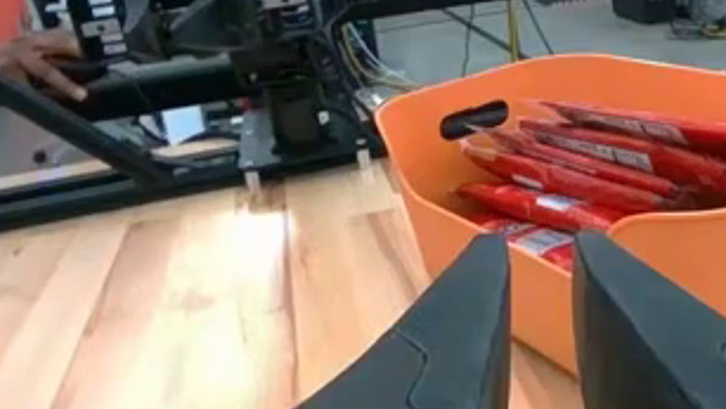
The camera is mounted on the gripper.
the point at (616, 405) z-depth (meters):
0.083
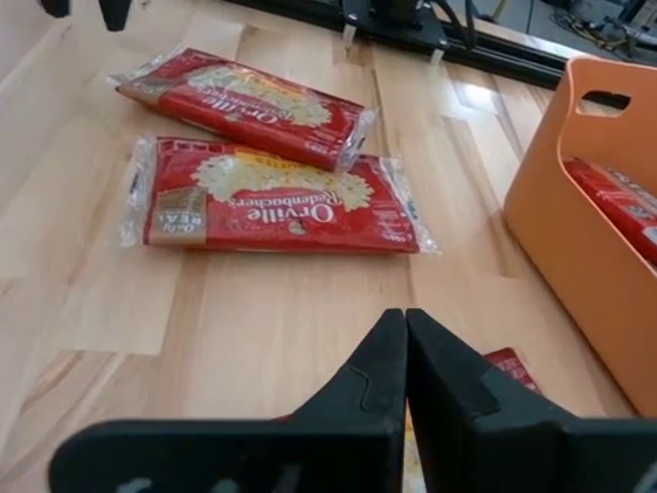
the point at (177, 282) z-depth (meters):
0.238
